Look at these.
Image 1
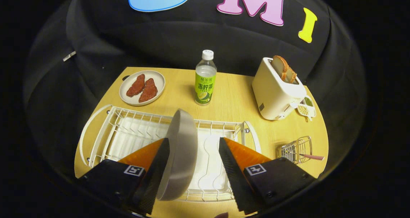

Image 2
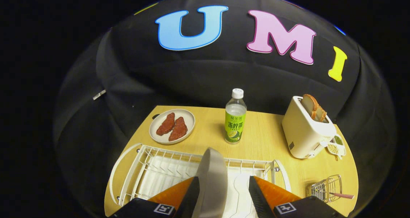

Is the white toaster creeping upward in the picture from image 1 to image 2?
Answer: no
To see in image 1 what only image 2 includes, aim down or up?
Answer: up
